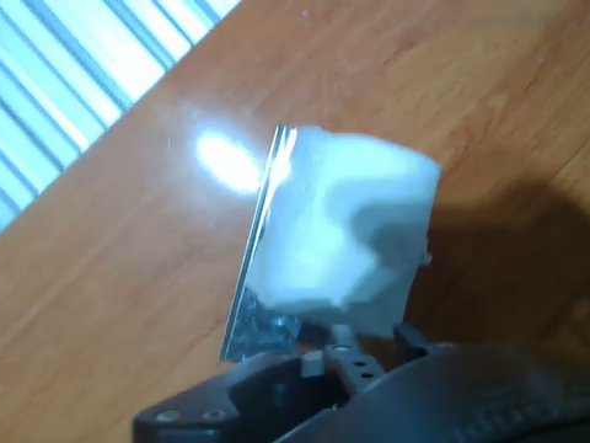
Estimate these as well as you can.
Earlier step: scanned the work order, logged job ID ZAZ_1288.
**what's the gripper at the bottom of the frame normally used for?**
grasping and holding objects

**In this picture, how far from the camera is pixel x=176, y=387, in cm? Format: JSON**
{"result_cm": 43.0}

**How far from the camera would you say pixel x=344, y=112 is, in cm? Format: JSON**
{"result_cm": 42.3}

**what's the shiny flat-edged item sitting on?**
the wooden surface

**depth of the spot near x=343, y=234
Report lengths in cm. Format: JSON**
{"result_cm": 31.3}

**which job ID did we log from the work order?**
ZAZ_1288

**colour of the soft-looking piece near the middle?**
It's white.

